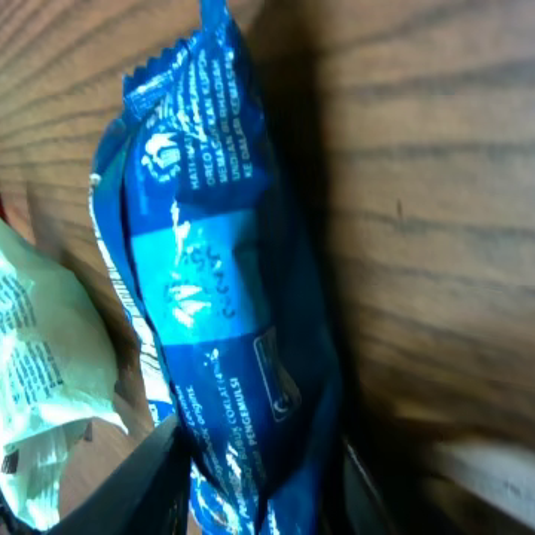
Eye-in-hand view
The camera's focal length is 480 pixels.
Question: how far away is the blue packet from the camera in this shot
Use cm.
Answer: Approximately 6.6 centimeters

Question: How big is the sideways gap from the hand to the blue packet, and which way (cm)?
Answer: 0.8 centimeters left

